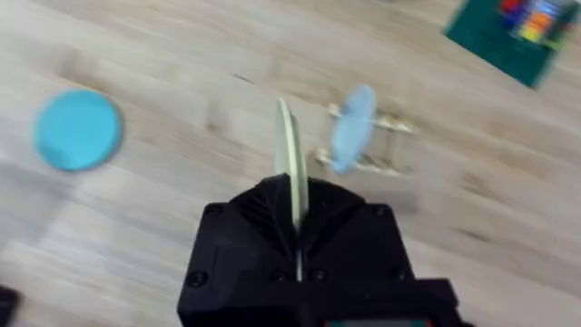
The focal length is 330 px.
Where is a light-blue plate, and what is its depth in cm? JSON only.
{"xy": [77, 137], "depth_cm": 46.2}
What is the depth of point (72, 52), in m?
0.484
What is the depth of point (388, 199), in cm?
47.1
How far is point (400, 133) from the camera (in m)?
0.482
